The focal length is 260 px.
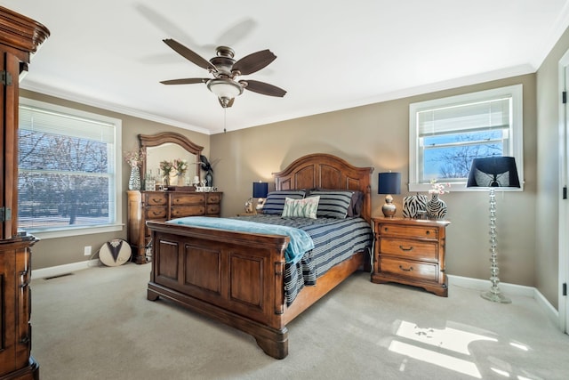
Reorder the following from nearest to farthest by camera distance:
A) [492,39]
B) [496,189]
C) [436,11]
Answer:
[436,11], [492,39], [496,189]

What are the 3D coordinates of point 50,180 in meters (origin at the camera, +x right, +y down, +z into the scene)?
(-3.30, -0.14, 3.67)

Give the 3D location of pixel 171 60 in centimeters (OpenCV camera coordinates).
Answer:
(-122, -139, 281)

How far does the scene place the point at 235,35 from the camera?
2340 millimetres

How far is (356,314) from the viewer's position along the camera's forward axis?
7.97ft

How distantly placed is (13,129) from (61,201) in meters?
2.91

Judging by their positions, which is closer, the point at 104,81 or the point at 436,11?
the point at 436,11

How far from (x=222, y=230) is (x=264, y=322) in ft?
2.51

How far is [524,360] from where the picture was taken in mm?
1763

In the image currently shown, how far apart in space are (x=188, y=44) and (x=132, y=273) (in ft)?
10.1

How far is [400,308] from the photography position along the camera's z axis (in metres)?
2.56

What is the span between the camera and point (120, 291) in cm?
299

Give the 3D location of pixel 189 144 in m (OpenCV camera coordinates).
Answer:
(-1.99, -0.95, 5.47)

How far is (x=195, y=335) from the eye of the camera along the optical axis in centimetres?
208

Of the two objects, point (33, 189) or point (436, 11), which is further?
point (33, 189)

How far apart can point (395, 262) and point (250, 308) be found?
1964 mm

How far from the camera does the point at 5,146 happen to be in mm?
1426

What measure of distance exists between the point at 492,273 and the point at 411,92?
7.96ft

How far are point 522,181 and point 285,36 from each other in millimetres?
2994

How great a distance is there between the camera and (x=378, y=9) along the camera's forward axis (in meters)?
2.01

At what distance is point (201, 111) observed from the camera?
4.57 metres

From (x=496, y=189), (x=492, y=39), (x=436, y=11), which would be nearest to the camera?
(x=436, y=11)

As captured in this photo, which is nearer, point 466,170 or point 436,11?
point 436,11
